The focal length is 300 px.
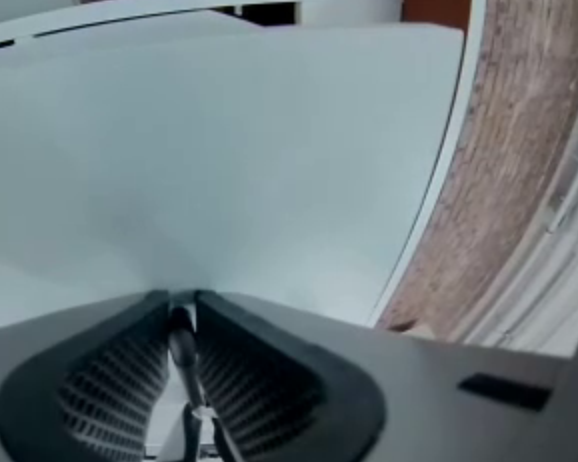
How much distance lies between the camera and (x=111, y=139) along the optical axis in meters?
0.07

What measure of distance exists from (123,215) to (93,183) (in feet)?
0.05

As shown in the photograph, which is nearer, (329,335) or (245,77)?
(245,77)

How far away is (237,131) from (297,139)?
0.02 metres

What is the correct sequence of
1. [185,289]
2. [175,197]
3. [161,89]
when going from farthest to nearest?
[185,289], [175,197], [161,89]

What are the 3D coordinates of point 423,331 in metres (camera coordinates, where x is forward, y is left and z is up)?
(2.071, -0.877, -0.661)

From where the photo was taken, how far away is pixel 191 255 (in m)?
0.10

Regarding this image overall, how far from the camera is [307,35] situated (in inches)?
2.70

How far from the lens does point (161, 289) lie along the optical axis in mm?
105

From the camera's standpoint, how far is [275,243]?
109mm

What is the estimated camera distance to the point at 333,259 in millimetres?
122

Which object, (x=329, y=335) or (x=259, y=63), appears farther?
(x=329, y=335)

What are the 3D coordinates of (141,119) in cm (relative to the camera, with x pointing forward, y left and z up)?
(6.8, 3.8, 2.8)

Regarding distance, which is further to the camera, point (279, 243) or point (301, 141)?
point (279, 243)

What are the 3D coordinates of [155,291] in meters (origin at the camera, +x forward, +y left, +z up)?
(0.104, 0.047, -0.024)

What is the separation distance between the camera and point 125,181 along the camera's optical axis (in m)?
0.08

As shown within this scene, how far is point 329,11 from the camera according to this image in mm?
155

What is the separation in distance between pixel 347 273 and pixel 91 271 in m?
0.10

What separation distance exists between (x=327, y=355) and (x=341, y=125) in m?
0.06

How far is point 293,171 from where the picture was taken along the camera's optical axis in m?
0.10

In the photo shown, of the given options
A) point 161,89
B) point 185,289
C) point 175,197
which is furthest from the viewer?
point 185,289

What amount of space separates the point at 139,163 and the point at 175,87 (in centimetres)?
2.5
